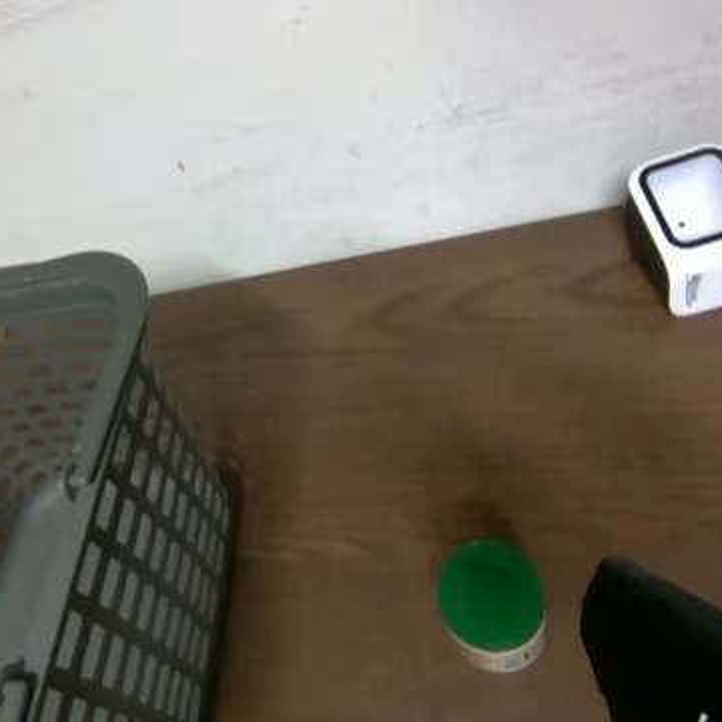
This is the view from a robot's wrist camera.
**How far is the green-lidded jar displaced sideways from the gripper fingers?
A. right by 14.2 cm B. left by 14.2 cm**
A

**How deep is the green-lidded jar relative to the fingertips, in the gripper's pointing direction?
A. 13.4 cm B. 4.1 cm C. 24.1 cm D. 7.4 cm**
C

